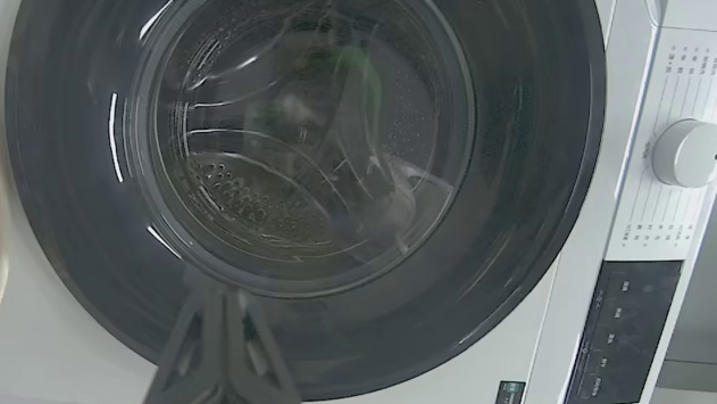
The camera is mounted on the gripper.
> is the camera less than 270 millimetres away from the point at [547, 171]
no
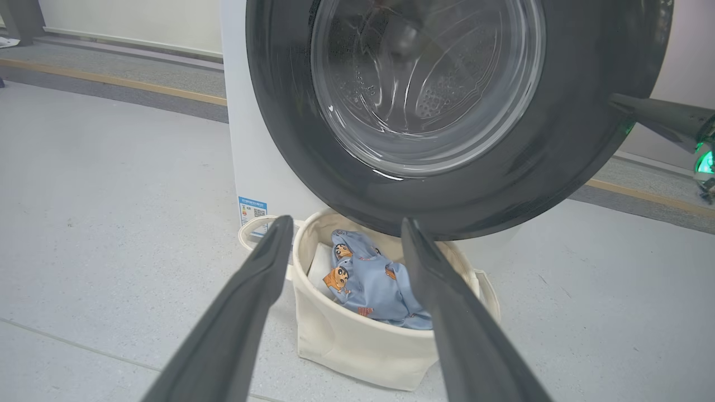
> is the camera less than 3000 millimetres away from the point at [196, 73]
yes
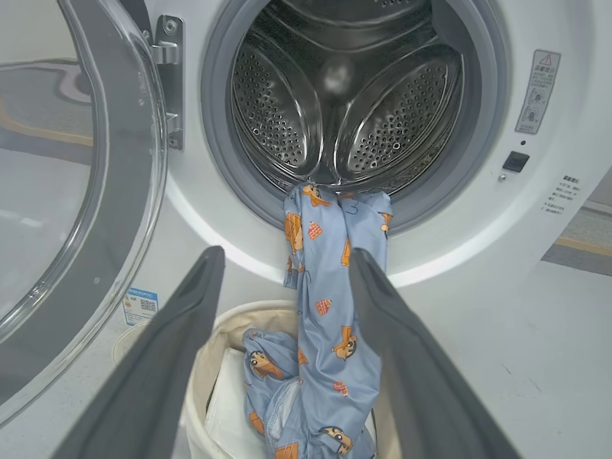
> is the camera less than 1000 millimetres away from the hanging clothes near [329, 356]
yes
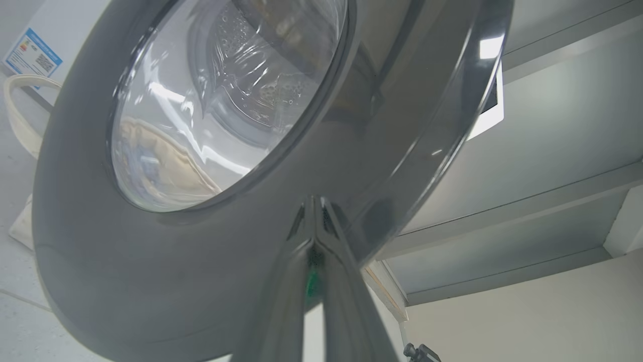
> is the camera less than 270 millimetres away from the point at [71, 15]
no
